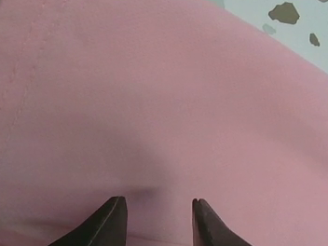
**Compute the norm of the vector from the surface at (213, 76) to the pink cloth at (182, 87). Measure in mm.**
about 17 millimetres

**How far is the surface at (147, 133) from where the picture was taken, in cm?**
about 16 centimetres

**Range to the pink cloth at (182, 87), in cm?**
about 17 centimetres

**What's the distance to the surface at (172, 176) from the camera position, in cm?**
about 17 centimetres

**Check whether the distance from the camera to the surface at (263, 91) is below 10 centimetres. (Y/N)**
N

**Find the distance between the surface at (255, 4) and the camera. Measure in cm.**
about 18 centimetres

